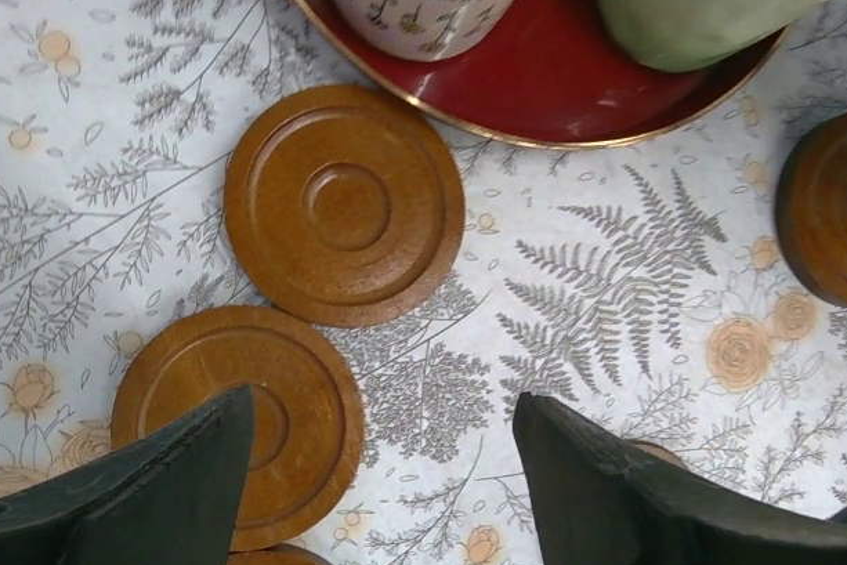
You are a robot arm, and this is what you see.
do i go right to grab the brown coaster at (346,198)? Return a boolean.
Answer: False
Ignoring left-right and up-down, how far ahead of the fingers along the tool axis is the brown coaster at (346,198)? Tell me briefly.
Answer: Around 140 millimetres to go.
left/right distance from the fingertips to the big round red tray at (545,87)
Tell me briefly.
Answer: Should be 75 millimetres right.
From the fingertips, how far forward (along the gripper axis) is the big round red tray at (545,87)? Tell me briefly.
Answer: 198 millimetres.
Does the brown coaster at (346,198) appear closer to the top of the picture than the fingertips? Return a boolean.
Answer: True.
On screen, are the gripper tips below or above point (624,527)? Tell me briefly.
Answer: The gripper tips appear above point (624,527) in the picture.
